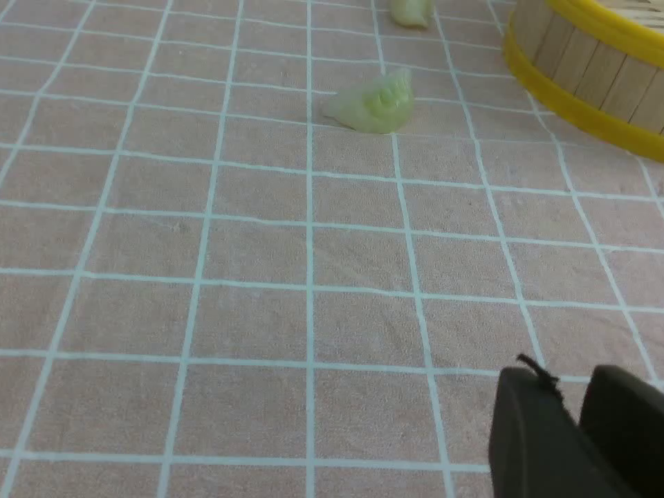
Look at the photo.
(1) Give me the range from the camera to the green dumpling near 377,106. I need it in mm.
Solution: 359 mm
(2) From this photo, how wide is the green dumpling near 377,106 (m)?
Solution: 0.046 m
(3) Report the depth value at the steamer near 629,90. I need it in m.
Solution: 0.361 m
